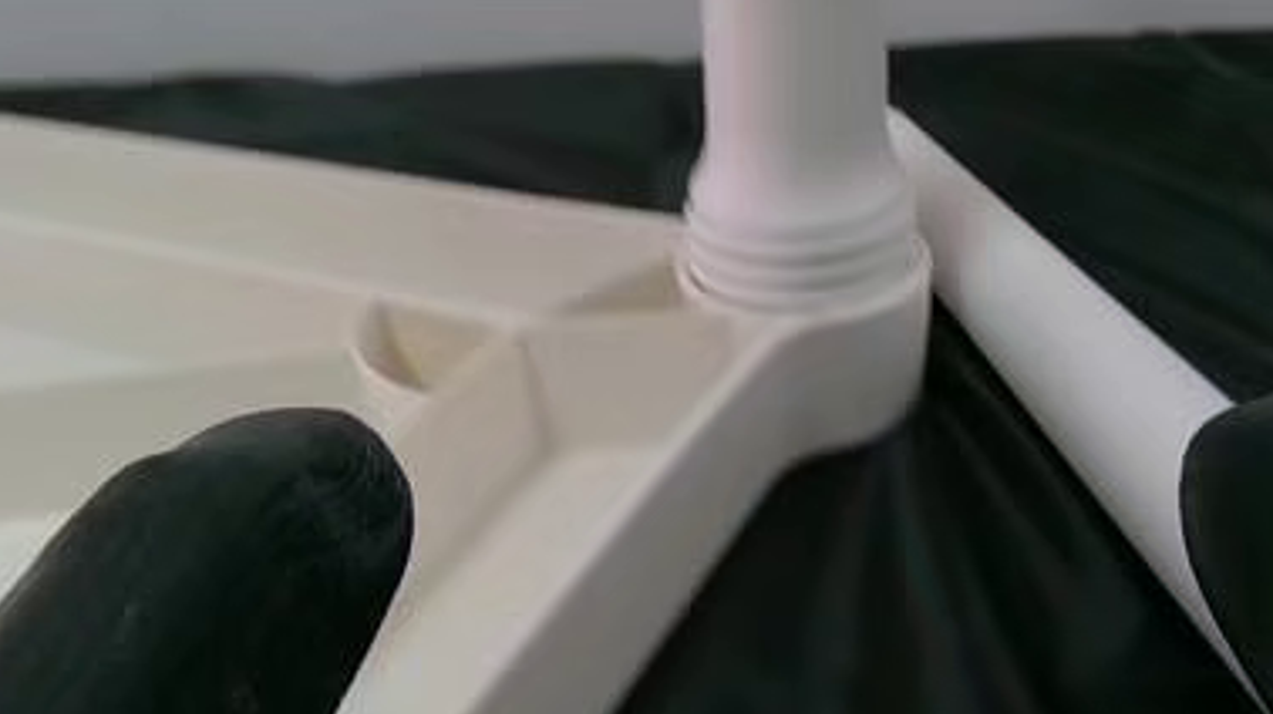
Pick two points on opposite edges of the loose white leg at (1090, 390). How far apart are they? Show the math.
Real span ≈ 3.0 cm
Edges: (1041, 429), (1157, 338)
Apparent span = √((1157 - 1041)² + (429 - 338)²) = 147 px
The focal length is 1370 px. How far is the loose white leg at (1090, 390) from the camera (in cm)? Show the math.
Depth = focal length × real span / apparent span = 1370 × 3.0 / 147 = 28.0 cm
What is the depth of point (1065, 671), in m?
0.237
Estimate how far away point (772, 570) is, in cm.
26.5
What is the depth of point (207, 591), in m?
0.073
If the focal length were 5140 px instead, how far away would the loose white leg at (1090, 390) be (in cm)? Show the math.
Depth = focal length × real span / apparent span = 5140 × 3.0 / 147 = 104.9 cm
